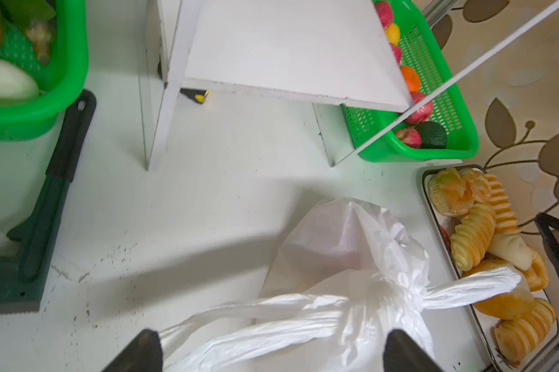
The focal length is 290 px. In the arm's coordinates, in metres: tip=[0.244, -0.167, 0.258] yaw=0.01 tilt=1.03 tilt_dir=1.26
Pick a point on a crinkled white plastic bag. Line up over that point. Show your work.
Crinkled white plastic bag: at (346, 283)
Going straight down, the gripper lands at: (177, 349)
Error right in the picture ≈ 0.137 m
Error up in the picture ≈ 0.048 m
Picture right, in the arm's axes = (cos(yaw), sin(yaw)) = (cos(0.01), sin(0.01)) = (1.000, 0.010)
Picture up, in the arm's axes = (-sin(yaw), cos(yaw)) = (-0.010, 1.000)
Move = error right × picture right + error up × picture up = 0.137 × (1.000, 0.010) + 0.048 × (-0.010, 1.000) = (0.137, 0.049) m
New position = tip + move = (0.244, -0.167) + (0.137, 0.049) = (0.381, -0.118) m
Distance to move = √(0.137² + 0.049²) = 0.145 m
Lined up before moving (within 0.02 m)? 0.145 ≥ 0.02, so no
